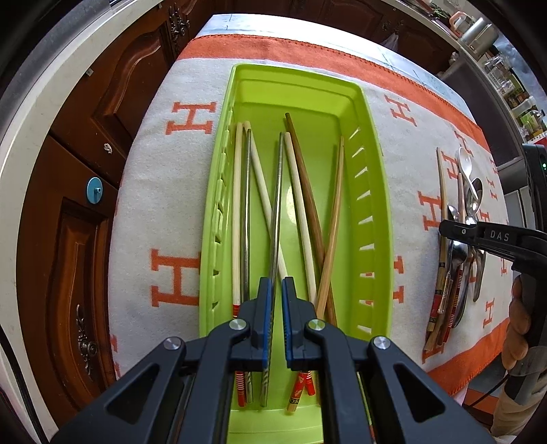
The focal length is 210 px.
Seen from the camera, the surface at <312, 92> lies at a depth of 16.5 cm.
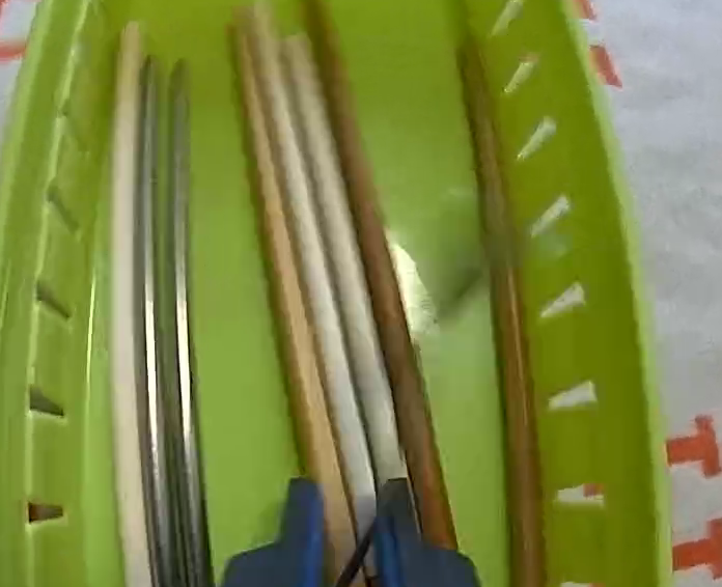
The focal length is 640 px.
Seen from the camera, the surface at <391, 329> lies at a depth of 14.4 cm.
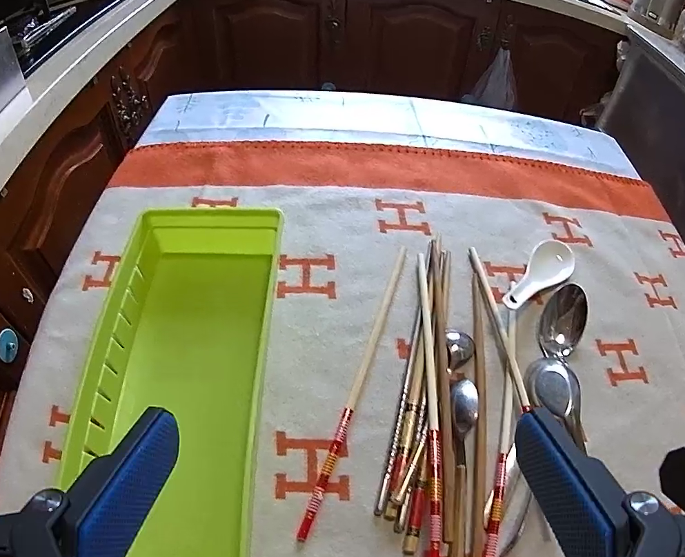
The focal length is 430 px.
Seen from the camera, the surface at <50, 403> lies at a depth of 25.7 cm.
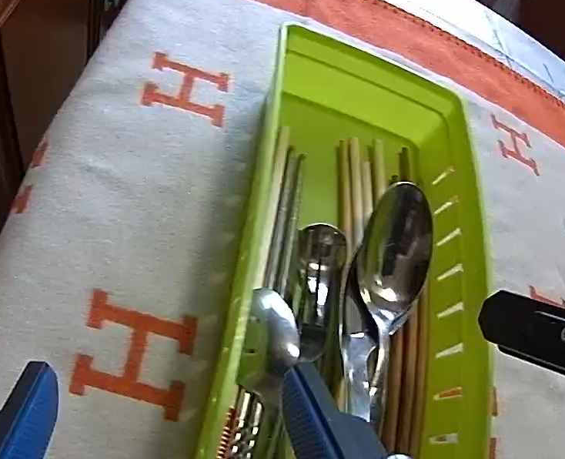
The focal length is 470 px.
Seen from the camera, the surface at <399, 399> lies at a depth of 21.2 cm.
